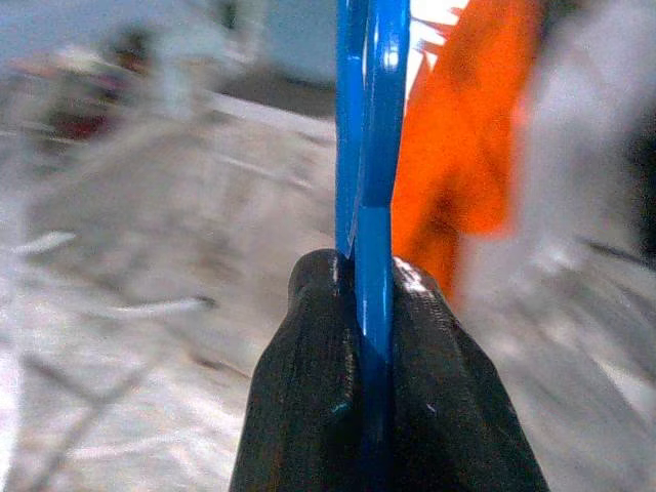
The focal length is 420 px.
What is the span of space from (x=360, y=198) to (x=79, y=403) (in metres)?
0.949

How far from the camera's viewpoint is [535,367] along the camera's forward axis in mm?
973

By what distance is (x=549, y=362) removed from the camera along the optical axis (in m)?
0.987

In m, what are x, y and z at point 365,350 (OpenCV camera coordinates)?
(0.005, 0.017, 0.067)

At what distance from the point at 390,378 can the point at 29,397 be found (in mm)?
999

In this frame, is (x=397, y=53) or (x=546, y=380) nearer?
(x=397, y=53)

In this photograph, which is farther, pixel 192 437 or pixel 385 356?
pixel 192 437

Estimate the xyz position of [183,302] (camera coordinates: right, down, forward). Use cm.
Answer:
(-33.9, 13.2, 95.2)

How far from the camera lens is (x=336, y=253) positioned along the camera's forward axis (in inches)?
3.43

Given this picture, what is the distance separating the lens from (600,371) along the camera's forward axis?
976mm

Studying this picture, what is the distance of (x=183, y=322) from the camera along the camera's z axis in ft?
3.113

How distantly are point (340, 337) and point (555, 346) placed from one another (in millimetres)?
1123

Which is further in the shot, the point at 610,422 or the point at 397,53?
the point at 610,422

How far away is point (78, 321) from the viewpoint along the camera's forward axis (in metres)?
0.931

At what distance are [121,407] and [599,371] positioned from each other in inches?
41.36

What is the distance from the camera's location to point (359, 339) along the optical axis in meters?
0.067

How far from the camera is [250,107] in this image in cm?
94.0

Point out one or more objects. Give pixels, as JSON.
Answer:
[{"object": "hanger", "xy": [368, 154]}]
